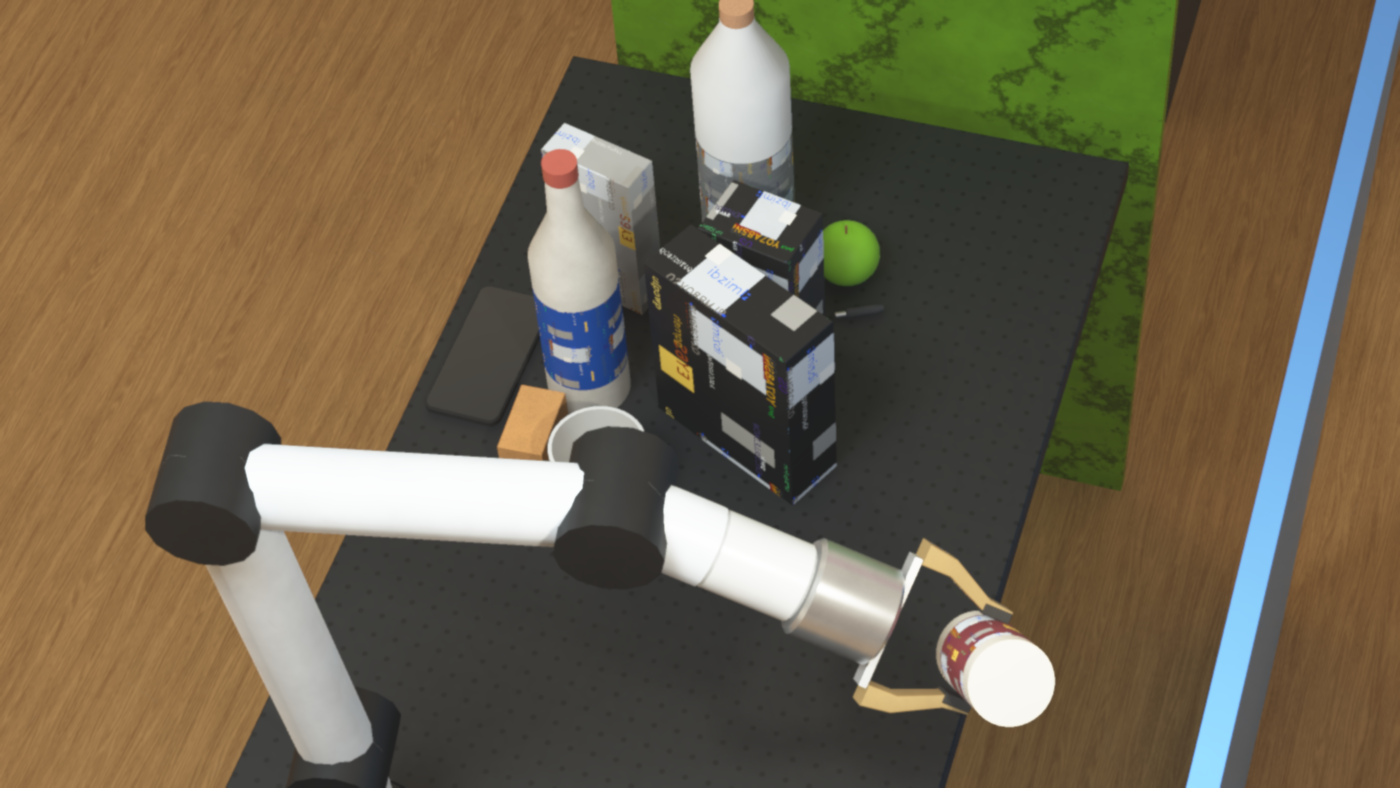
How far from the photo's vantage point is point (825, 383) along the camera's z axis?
2.390 m

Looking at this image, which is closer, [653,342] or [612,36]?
[653,342]

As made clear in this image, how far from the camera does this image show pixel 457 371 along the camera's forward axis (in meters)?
2.577

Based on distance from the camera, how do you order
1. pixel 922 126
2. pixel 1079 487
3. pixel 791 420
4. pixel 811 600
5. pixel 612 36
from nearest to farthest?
1. pixel 811 600
2. pixel 791 420
3. pixel 922 126
4. pixel 1079 487
5. pixel 612 36

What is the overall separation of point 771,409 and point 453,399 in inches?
13.14

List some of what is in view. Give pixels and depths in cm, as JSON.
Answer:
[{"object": "bottle", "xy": [577, 294], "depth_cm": 241.0}, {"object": "plug", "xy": [860, 311], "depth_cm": 259.6}]

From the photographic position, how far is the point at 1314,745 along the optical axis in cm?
312.0

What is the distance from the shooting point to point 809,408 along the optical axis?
7.850 feet

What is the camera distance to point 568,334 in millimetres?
2453

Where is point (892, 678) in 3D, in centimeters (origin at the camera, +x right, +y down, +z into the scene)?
(16.2, 24.0, 235.8)

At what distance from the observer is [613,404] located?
8.347 feet

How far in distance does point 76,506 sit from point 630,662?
1254 mm

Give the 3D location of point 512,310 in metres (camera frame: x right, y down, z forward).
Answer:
(-0.176, -0.078, 2.618)

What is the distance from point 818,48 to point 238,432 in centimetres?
119.2

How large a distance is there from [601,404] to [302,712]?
562 millimetres

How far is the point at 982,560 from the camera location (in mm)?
2427

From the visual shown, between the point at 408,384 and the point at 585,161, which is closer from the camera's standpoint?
the point at 585,161

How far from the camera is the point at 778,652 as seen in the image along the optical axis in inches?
93.69
